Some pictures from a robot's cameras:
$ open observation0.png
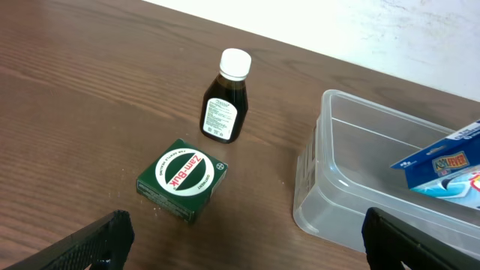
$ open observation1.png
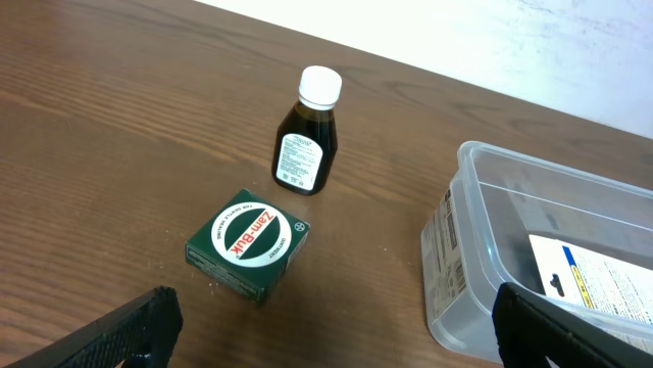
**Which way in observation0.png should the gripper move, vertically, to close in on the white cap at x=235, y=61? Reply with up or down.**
Up.

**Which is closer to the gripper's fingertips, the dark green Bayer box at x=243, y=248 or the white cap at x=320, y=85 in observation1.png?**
The dark green Bayer box.

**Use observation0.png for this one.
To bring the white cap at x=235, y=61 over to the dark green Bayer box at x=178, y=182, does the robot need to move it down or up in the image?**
Down.

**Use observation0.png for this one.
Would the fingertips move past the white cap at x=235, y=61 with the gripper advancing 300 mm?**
Yes.

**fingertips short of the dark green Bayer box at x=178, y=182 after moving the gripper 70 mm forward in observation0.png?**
Yes.

